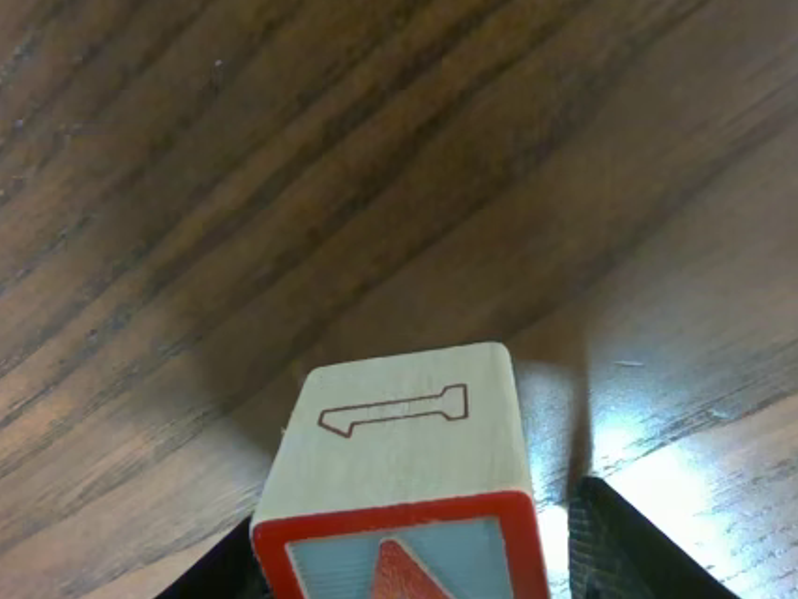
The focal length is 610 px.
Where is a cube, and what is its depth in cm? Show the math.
Location: (394, 525)
Edge pixels: (251, 532), (530, 490)
Apparent span = sqrt((530 - 251)^2 + (532 - 490)^2) = 282 px
Actual span ≈ 3.0 cm
Distance = focal length * actual span / apparent span = 610 * 3.0 / 282 = 6.5 cm
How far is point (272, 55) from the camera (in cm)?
7.1
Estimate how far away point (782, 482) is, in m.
0.097
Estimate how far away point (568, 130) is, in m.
0.074
